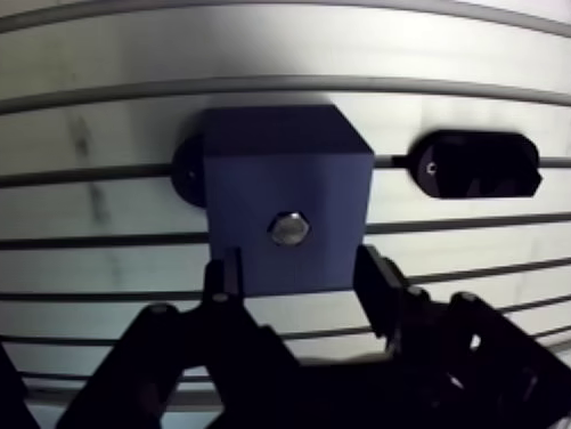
Scanning the photo from top to bottom, do you reach the grey bolt at pixel (288, 229) after the dark blue block at pixel (288, 154)? yes
Which word should not go in the gap of 'in real life, the grey bolt at pixel (288, 229) is ___ than the dark blue block at pixel (288, 154)', bigger or smaller? bigger
Which would need the smaller protective sleeve, the grey bolt at pixel (288, 229) or the dark blue block at pixel (288, 154)? the grey bolt
If a scanner read this picture from top to bottom, which of the dark blue block at pixel (288, 154) or the grey bolt at pixel (288, 229) would get scanned first? the dark blue block
